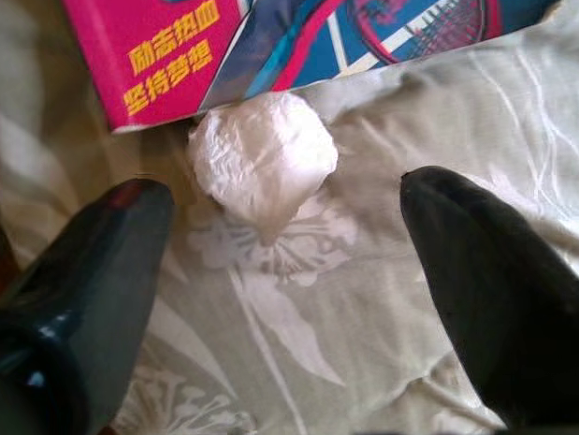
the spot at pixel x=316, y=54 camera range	4.2 inches.
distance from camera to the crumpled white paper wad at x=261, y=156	4.0 inches.
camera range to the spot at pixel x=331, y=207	5.2 inches.
